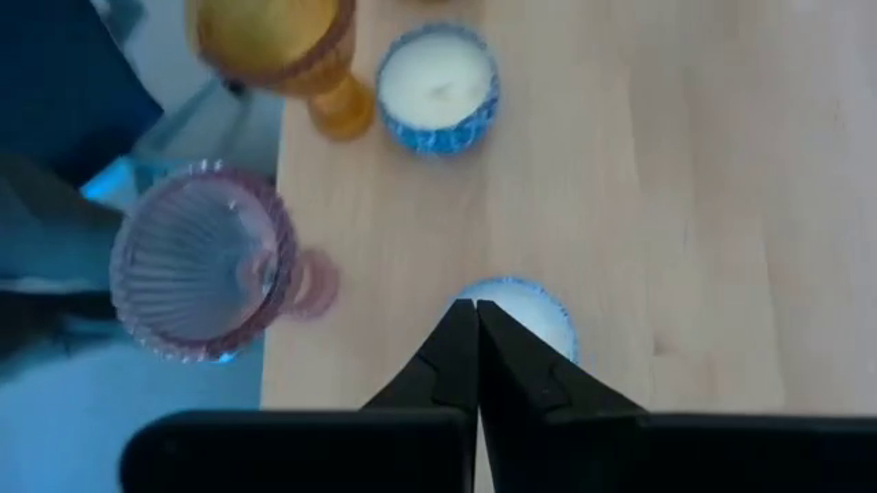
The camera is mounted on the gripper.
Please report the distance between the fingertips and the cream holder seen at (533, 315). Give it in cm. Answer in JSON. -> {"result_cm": 8.6}
